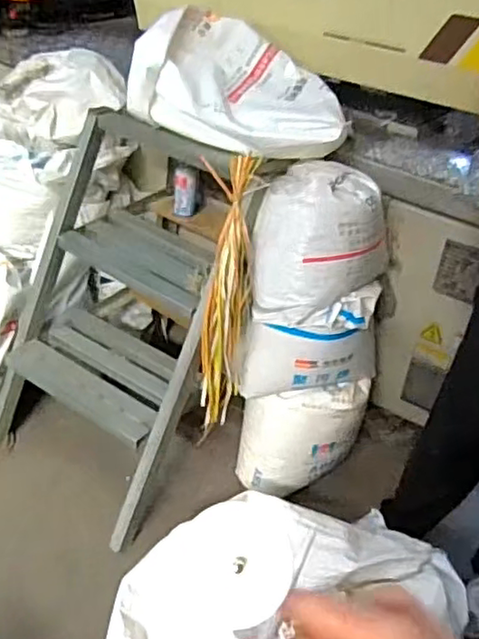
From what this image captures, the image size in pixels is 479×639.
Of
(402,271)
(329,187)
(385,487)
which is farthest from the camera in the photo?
(385,487)

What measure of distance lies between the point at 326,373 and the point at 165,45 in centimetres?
86.6

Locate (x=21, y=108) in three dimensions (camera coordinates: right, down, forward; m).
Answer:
(-0.626, -0.606, 1.771)

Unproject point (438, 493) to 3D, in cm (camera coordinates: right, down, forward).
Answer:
(47.1, 41.1, 153.3)

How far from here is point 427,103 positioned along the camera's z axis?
5.378 feet

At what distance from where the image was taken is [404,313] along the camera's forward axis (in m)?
1.677

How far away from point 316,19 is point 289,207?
0.561 m

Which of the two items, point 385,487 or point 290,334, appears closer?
point 290,334

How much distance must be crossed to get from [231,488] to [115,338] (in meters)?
0.534

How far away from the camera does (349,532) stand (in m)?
1.426

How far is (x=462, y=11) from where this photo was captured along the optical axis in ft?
4.491

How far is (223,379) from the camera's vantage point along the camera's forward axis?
4.967 ft

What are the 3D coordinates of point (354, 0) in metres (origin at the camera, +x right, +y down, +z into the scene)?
(0.280, -0.776, 1.508)

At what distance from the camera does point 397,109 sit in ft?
5.578

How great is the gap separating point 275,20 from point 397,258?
697 millimetres

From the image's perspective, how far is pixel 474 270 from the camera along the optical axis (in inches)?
59.04

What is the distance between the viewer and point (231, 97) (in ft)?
4.881

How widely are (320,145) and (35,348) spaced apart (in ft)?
2.948

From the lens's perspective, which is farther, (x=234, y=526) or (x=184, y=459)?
(x=184, y=459)

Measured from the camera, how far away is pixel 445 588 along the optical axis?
1289mm

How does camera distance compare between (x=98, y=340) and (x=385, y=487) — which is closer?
(x=98, y=340)

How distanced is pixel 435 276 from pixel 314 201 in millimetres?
424

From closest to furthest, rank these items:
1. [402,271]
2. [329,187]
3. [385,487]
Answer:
1. [329,187]
2. [402,271]
3. [385,487]
